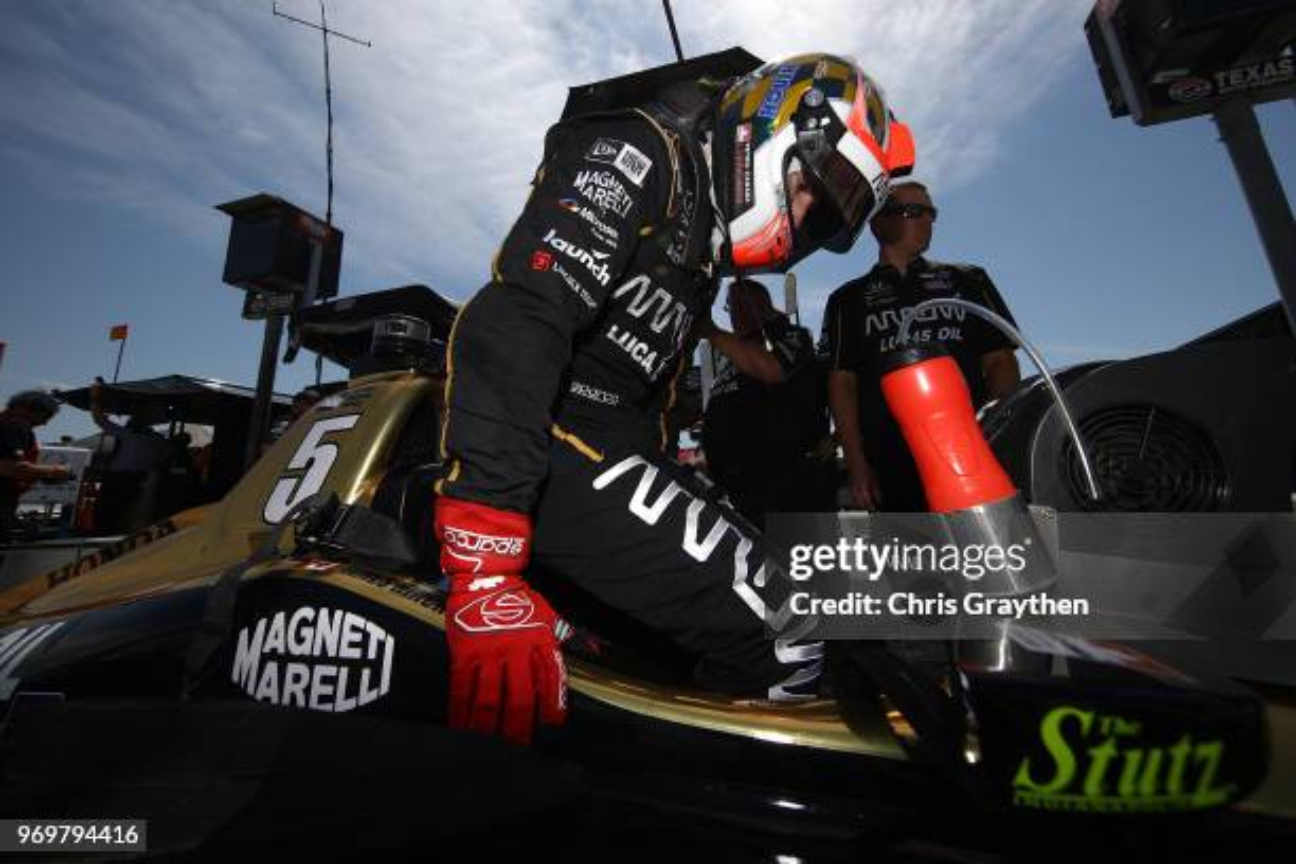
Of the helmet visor and the spot at pixel (581, 458), the lower depth value goes to the spot at pixel (581, 458).
Along the camera's viewing axis, the helmet is 106.1 cm out.
Measured from the camera, the spot at pixel (1148, 104) is 119.1 cm away.
